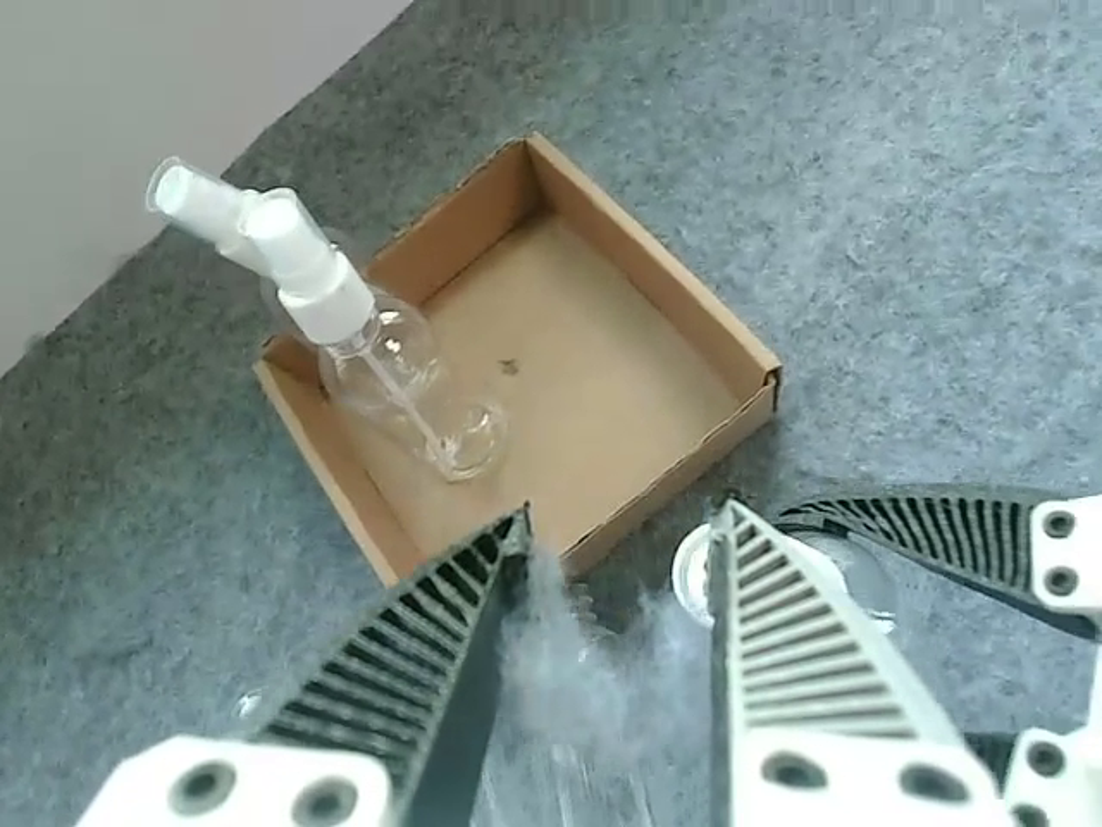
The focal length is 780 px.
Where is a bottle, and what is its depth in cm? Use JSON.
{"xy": [384, 371], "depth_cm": 24.8}
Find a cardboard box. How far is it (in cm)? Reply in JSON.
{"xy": [629, 379], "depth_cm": 31.7}
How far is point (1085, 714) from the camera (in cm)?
23.9
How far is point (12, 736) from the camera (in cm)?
34.1
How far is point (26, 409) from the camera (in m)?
0.406
